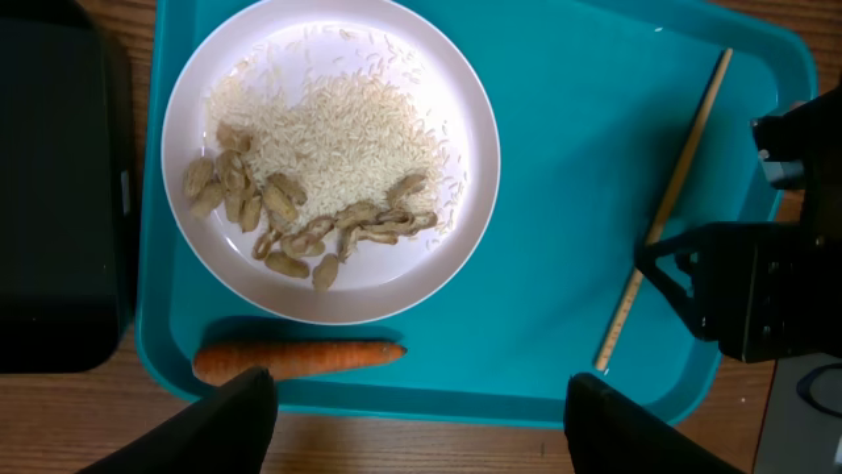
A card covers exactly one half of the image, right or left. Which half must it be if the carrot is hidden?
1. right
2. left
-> 2
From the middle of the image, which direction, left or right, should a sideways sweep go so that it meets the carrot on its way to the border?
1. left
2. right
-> 1
